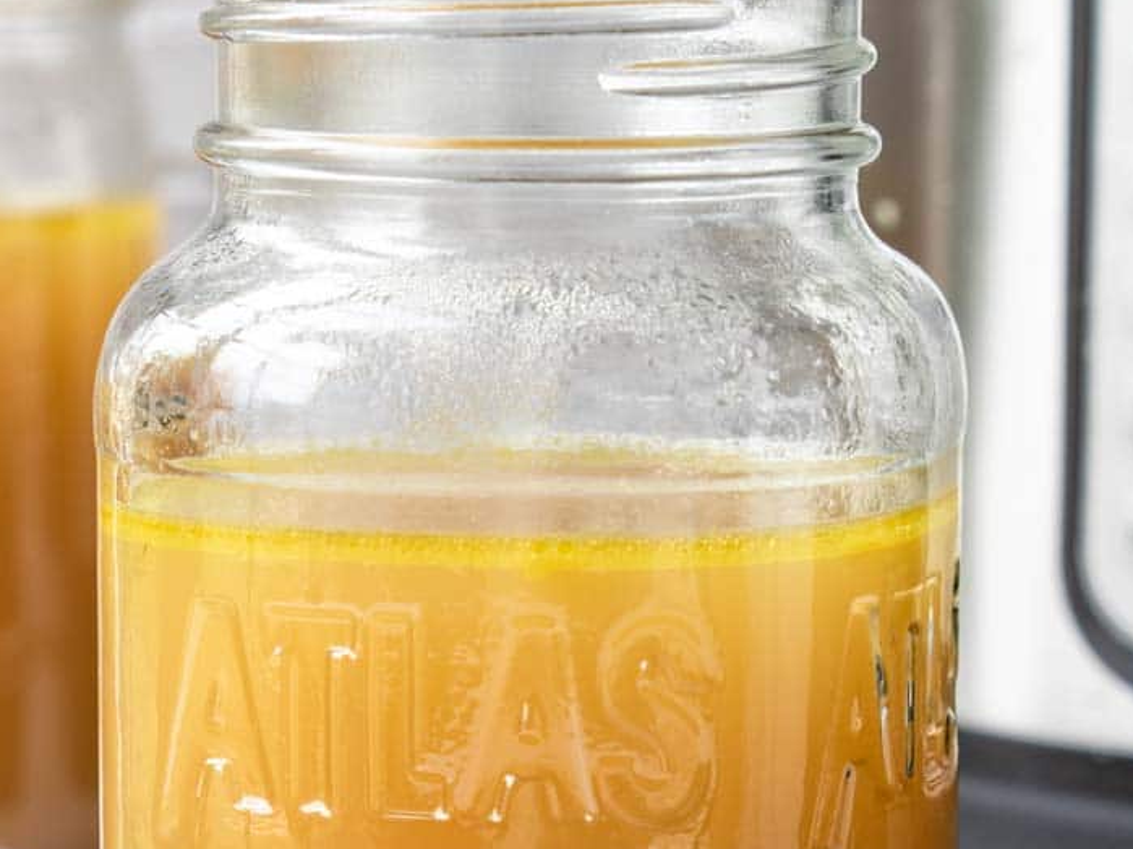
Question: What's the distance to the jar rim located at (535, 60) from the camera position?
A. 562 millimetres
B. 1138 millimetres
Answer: A. 562 millimetres

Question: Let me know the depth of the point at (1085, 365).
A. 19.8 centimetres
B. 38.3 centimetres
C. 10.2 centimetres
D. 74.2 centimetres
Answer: D. 74.2 centimetres

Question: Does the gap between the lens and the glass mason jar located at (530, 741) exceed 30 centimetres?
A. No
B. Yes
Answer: B. Yes

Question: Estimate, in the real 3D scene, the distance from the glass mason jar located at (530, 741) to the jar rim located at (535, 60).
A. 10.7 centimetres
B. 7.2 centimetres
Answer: B. 7.2 centimetres

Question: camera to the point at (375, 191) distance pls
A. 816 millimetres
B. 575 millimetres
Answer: B. 575 millimetres

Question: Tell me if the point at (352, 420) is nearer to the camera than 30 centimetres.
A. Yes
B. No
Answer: B. No

